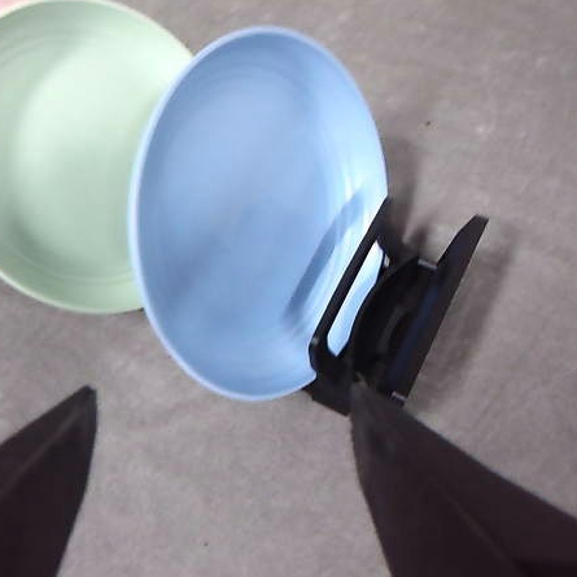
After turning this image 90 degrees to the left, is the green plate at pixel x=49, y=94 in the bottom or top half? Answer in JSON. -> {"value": "bottom"}
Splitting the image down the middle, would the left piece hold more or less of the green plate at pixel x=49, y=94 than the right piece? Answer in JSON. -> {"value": "more"}
